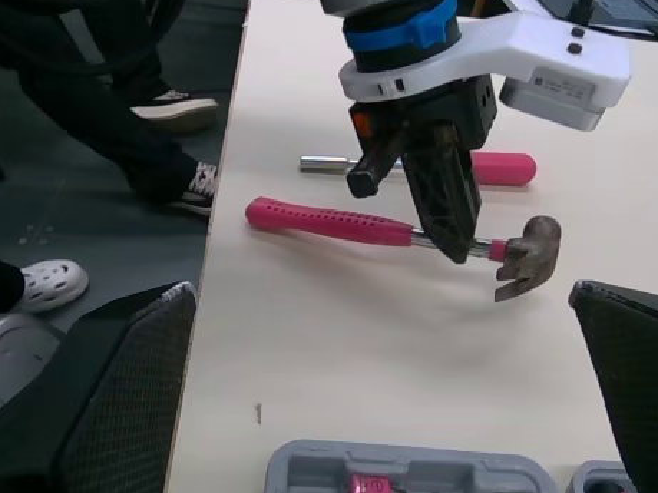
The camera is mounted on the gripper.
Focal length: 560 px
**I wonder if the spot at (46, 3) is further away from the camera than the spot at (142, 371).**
Yes

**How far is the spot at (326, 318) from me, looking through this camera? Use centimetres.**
30.5 cm

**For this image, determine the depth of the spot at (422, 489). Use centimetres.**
23.2 cm

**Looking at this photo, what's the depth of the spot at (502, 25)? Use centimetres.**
23.7 cm

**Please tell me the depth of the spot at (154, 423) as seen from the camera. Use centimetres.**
8.1 cm

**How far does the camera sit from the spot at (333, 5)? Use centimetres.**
24.0 cm

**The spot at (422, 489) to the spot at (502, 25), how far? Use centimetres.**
20.0 cm

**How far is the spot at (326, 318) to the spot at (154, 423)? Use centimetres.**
22.6 cm

